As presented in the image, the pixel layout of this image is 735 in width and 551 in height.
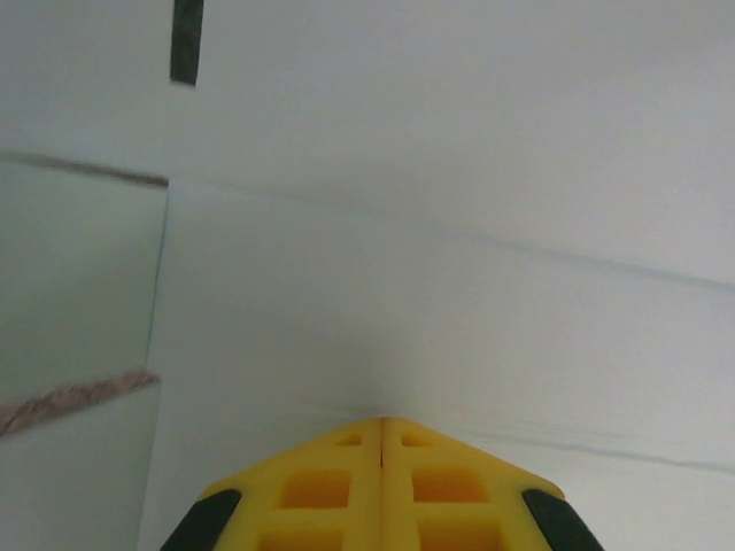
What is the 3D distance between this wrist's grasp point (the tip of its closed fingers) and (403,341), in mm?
22

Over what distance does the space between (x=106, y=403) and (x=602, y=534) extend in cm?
11.2

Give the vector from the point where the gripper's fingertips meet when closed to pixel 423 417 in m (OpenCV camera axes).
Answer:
(0.009, -0.005, 0.004)

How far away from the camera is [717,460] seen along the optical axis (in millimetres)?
109

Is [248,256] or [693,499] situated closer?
[248,256]

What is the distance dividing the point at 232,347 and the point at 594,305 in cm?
7.9

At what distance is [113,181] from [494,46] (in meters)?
0.085

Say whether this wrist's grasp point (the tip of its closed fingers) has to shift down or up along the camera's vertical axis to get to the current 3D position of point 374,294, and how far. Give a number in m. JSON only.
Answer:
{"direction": "up", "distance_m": 0.031}

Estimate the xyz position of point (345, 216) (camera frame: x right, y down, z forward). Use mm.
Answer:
(-6, -12, 90)

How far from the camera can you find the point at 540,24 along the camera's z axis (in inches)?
4.06

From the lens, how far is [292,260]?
0.290ft

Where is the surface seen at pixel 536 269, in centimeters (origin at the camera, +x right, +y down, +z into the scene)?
(3.6, -0.2, 9.9)

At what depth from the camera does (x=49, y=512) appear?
0.084 meters

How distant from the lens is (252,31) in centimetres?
8.7

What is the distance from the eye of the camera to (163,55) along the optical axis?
0.277 ft

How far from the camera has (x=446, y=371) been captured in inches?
3.80

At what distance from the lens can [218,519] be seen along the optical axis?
5.6cm

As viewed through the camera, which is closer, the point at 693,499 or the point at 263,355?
the point at 263,355

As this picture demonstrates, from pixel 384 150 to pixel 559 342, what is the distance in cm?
5.7

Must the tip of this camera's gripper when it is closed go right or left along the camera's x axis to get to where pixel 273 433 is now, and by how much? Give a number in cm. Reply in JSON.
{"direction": "left", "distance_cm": 2.1}

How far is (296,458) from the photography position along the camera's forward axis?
73 mm

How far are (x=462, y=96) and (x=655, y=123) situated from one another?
0.047 meters

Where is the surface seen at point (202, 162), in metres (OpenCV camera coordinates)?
(-0.032, -0.022, 0.085)

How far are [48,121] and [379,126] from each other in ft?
0.201
